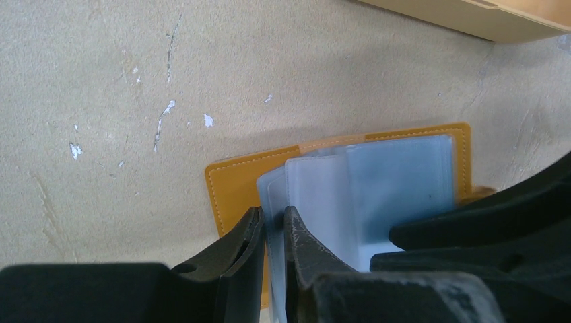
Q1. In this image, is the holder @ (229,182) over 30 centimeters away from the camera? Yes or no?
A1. No.

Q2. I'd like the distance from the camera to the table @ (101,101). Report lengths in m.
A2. 0.152 meters.

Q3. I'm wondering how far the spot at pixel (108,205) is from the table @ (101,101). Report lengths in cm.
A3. 5.7 centimeters.

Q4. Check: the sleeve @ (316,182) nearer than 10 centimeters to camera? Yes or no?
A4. No.

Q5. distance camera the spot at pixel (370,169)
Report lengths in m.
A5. 0.174 meters.

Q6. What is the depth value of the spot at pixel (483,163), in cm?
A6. 21.2 centimeters.

